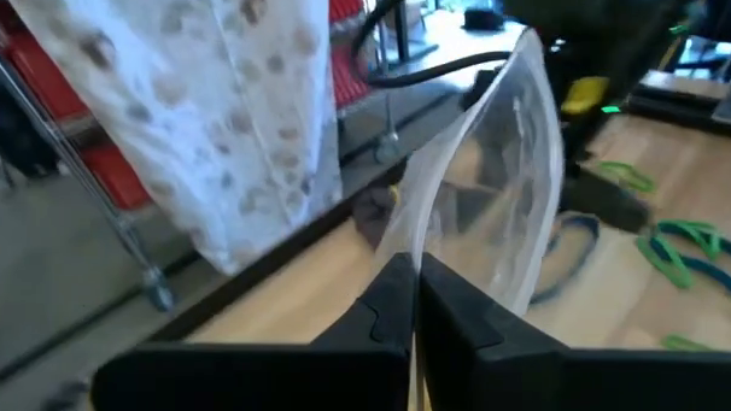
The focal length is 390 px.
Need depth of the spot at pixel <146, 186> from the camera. approximately 48.7 inches
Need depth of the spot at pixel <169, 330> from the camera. approximately 15.9 inches
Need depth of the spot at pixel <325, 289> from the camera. approximately 17.2 inches
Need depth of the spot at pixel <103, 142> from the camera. approximately 50.2 inches
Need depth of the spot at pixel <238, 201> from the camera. approximately 57.9 inches
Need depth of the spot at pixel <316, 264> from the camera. approximately 18.4 inches
